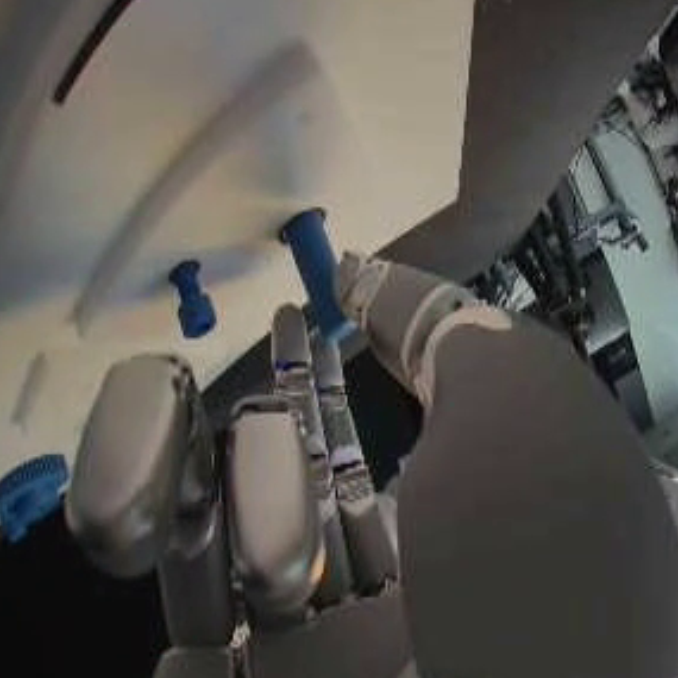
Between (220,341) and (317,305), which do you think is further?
(220,341)

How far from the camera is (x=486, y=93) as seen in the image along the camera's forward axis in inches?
4.80

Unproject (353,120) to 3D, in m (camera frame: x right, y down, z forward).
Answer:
(0.003, -0.062, 0.106)

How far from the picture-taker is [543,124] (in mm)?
167

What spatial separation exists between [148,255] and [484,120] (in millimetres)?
156

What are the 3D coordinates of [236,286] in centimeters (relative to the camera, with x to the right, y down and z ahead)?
(-5.0, -2.1, 15.6)

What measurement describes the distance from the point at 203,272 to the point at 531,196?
32.9 cm

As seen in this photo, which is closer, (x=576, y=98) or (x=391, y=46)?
(x=391, y=46)

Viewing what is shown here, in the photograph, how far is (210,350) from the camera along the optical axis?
8.30 inches

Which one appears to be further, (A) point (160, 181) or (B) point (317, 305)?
(B) point (317, 305)

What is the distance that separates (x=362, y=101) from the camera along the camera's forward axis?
10.0 centimetres

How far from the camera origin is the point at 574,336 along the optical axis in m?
0.526

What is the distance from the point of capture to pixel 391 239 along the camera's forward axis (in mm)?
227

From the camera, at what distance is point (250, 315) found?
7.95 inches

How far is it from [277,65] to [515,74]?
109mm

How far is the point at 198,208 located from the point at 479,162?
0.168 m

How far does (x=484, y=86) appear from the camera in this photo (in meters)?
0.117
